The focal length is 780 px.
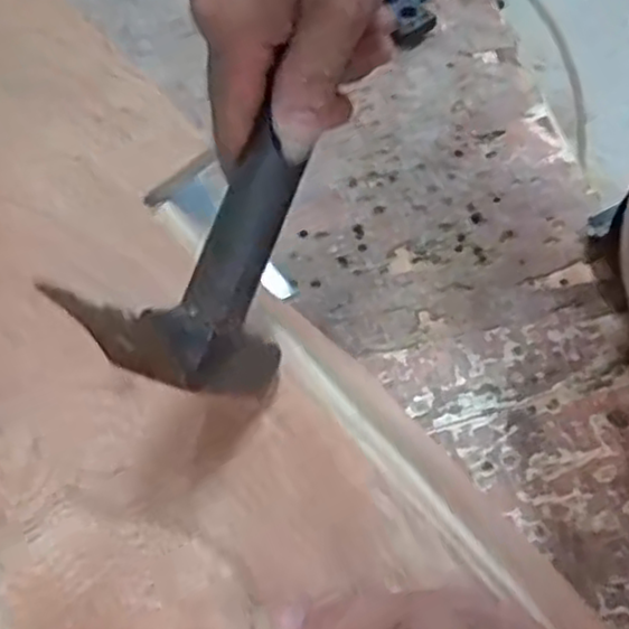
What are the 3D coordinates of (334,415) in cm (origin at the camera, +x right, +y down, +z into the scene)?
(1.0, 4.3, 36.5)

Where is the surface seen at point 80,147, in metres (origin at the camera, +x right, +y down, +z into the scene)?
(-0.134, -0.099, 0.453)

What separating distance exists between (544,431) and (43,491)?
32.7cm

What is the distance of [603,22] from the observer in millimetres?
1767

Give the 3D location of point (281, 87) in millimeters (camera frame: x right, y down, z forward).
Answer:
(-12, -89, 296)

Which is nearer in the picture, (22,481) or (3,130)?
(22,481)

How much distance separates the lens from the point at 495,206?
0.640m

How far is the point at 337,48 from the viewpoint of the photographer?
0.942 ft

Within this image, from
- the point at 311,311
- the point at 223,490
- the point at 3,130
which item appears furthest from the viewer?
the point at 311,311

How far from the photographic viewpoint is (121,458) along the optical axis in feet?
1.218

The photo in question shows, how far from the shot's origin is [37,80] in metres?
0.477

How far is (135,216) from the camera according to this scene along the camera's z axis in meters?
0.431

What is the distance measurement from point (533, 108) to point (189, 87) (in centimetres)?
32.3

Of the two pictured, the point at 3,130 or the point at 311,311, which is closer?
the point at 3,130

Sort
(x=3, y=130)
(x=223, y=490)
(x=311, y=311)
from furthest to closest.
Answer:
(x=311, y=311)
(x=3, y=130)
(x=223, y=490)

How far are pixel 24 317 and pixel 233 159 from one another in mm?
159

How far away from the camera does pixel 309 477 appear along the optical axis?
357 millimetres

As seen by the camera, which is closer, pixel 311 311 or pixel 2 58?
pixel 2 58

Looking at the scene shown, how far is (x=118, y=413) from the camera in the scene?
1.254 feet

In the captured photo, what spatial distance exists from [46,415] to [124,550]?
3.01 inches

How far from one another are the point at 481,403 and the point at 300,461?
9.18 inches

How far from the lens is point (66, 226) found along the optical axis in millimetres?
434

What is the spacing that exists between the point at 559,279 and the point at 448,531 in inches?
12.74
